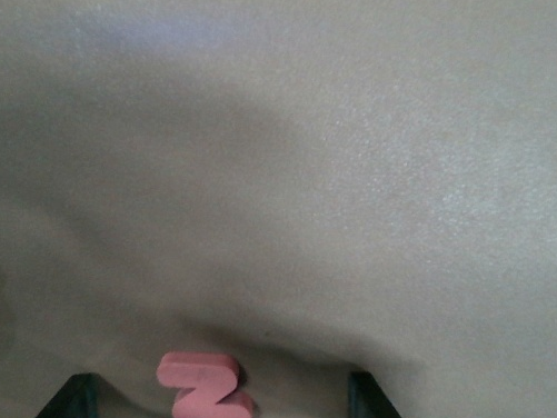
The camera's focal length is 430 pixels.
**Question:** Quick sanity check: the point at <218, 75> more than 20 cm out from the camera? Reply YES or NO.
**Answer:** NO

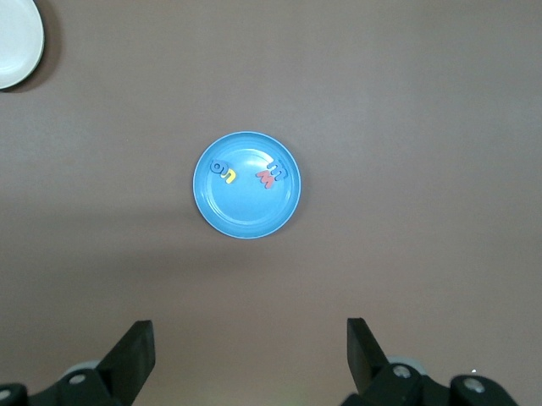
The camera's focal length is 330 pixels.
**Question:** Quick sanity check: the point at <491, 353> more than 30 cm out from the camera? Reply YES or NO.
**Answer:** YES

